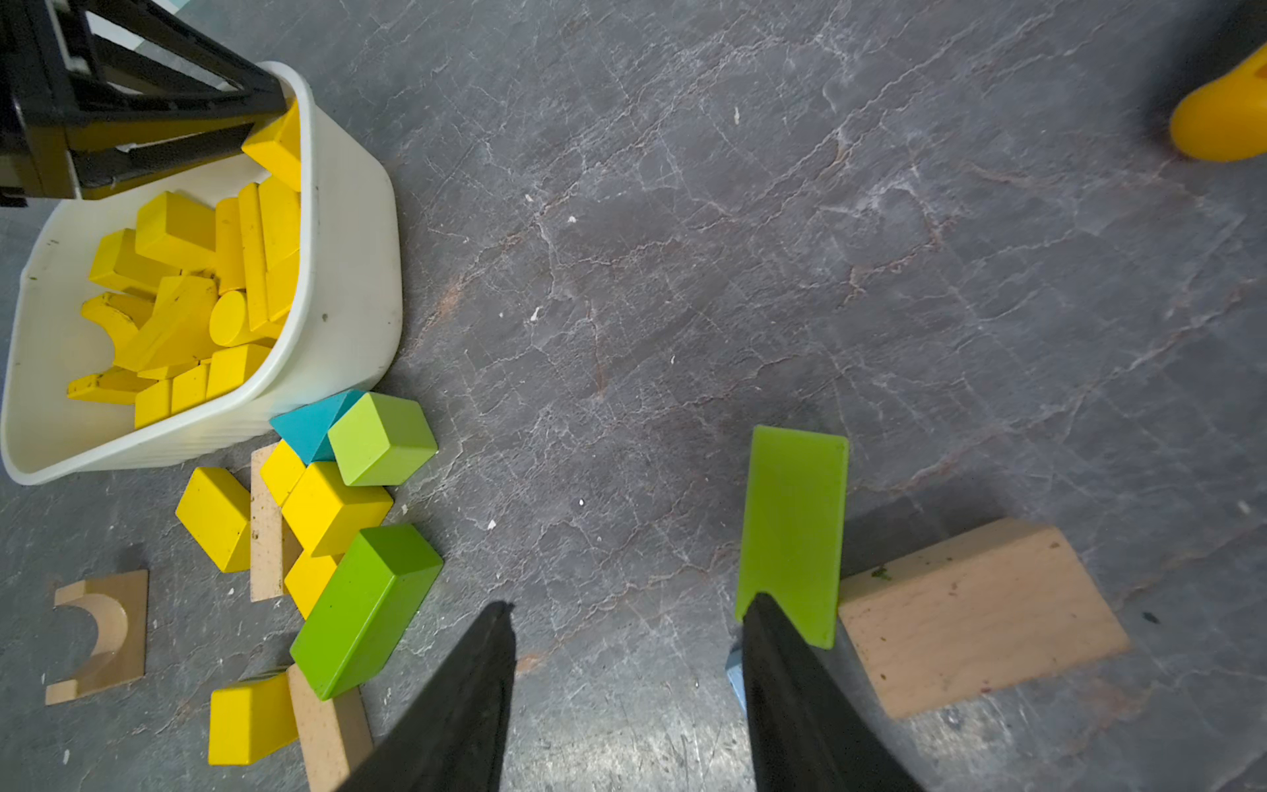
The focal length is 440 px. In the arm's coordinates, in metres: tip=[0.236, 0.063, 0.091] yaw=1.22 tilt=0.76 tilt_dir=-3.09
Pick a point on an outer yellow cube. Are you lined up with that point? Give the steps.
Outer yellow cube: at (249, 716)
Where the gripper would land if lowered straight down: (700, 573)
Offset right in the image ≈ -0.203 m
Offset up in the image ≈ -0.066 m
Image right, in the arm's axes = (cos(yaw), sin(yaw)) = (cos(1.22), sin(1.22)) = (0.344, 0.939)
Image up, in the arm's axes = (-sin(yaw), cos(yaw)) = (-0.939, 0.344)
Move = offset right · image right + offset up · image up = -0.203 · (0.344, 0.939) + (-0.066) · (-0.939, 0.344) = (-0.008, -0.213) m
Goal = tip + move = (0.236, 0.063) + (-0.008, -0.213) = (0.228, -0.150) m
Length of the move = √((-0.008)² + (-0.213)²) = 0.213 m
Lined up (within 0.02 m)? 0.213 ≥ 0.02, so no
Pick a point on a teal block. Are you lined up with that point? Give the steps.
Teal block: at (313, 423)
Where the gripper would land if lowered straight down: (700, 573)
Offset right in the image ≈ -0.182 m
Offset up in the image ≈ 0.058 m
Image right, in the arm's axes = (cos(yaw), sin(yaw)) = (cos(1.22), sin(1.22)) = (0.344, 0.939)
Image up, in the arm's axes = (-sin(yaw), cos(yaw)) = (-0.939, 0.344)
Move = offset right · image right + offset up · image up = -0.182 · (0.344, 0.939) + 0.058 · (-0.939, 0.344) = (-0.117, -0.151) m
Goal = tip + move = (0.236, 0.063) + (-0.117, -0.151) = (0.119, -0.088) m
Length of the move = √((-0.117)² + (-0.151)²) = 0.191 m
Lined up (within 0.02 m)? 0.191 ≥ 0.02, so no
